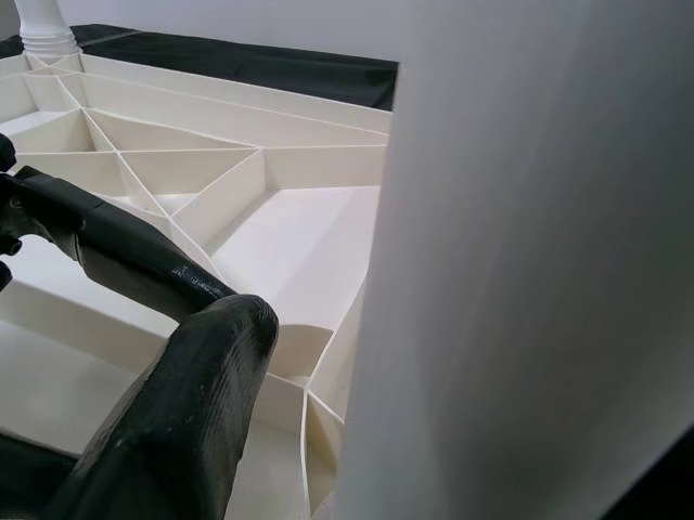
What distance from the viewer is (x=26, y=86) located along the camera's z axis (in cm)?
39.5

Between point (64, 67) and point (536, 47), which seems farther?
point (64, 67)

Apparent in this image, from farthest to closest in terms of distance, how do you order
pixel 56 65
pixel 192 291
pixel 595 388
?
1. pixel 56 65
2. pixel 192 291
3. pixel 595 388

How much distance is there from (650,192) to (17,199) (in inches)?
6.28

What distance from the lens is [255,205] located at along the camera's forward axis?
0.301 metres

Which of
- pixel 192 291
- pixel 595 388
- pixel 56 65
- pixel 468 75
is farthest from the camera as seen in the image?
pixel 56 65

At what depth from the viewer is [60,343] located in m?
0.190

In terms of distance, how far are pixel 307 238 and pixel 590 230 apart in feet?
0.690

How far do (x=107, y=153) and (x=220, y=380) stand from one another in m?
0.269

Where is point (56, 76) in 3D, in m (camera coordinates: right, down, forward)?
(-0.260, -0.156, 0.393)

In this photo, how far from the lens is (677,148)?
0.067 metres

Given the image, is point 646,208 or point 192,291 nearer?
point 646,208

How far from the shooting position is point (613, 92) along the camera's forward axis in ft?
0.260

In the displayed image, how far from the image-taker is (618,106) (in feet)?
0.255

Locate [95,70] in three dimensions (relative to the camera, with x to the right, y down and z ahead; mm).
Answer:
(-247, -177, 430)

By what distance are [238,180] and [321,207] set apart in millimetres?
59

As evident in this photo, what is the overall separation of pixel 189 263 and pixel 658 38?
4.40 inches

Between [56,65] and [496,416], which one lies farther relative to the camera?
[56,65]

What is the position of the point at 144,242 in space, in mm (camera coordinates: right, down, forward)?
(-55, -3, 120)

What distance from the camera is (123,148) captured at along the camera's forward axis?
0.333 m

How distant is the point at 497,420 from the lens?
62mm

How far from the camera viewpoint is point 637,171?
71mm
